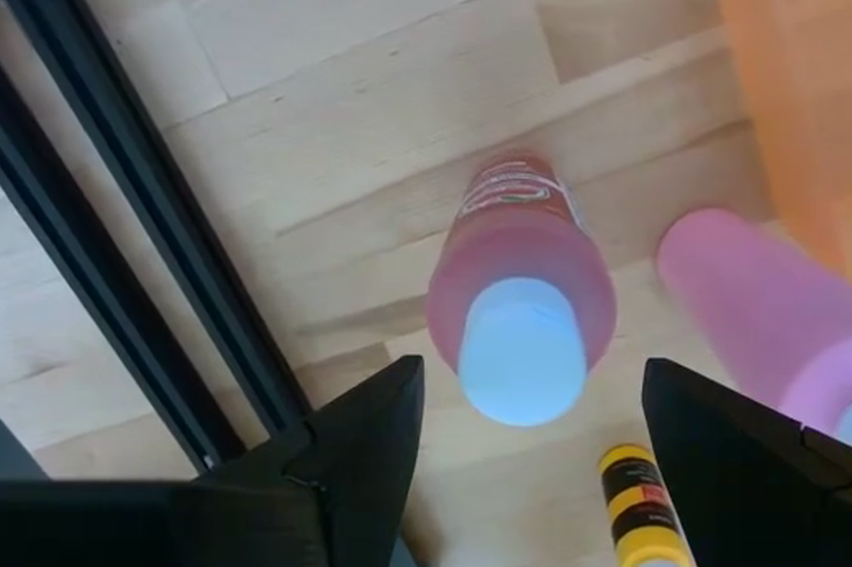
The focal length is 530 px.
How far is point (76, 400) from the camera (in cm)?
31.9
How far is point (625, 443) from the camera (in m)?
0.313
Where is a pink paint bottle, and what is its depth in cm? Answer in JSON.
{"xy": [520, 290], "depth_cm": 11.6}
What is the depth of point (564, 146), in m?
0.252
